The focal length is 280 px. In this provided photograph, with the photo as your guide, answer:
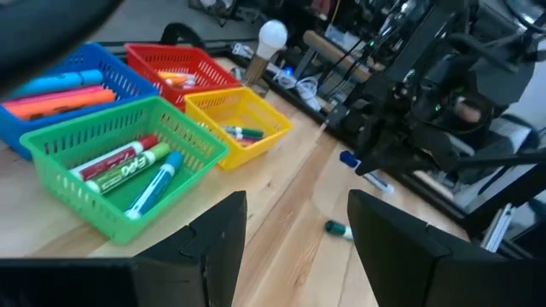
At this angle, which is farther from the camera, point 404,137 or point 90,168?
point 404,137

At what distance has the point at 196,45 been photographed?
0.60m

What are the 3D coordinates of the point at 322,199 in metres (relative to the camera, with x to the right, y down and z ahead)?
(0.077, 0.069, 0.445)

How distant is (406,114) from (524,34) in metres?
0.15

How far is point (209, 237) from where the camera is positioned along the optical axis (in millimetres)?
67

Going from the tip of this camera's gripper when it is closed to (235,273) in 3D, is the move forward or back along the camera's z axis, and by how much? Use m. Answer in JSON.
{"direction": "back", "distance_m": 0.022}

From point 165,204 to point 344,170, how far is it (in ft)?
1.32

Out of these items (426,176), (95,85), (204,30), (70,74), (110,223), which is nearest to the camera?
(110,223)

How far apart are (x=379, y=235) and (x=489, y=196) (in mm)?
696

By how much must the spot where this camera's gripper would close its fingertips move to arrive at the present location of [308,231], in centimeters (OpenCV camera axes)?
(3.5, 8.2, 26.1)

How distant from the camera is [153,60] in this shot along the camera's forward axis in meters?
0.43

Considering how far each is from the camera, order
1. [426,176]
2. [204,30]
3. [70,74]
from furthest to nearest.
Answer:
[204,30]
[426,176]
[70,74]

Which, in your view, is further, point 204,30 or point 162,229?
point 204,30

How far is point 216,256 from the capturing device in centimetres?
6.7

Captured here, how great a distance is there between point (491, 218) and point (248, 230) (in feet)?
1.92

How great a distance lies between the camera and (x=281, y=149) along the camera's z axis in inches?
19.64

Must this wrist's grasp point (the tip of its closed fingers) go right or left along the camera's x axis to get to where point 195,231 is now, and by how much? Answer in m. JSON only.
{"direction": "left", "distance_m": 0.030}

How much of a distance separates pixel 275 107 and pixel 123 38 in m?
2.38

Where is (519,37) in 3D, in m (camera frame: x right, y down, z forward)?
(0.283, -0.137, 0.316)

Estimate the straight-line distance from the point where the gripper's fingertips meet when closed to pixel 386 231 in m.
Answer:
0.04

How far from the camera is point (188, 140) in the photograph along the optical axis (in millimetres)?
329

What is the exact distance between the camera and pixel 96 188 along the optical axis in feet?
0.80

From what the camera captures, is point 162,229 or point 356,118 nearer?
point 162,229

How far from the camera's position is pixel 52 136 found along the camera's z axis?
0.22 metres

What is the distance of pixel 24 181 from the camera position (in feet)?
0.78

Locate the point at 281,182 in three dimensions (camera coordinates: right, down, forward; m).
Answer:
(0.011, 0.041, 0.424)

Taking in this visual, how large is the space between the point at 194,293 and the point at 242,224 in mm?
39
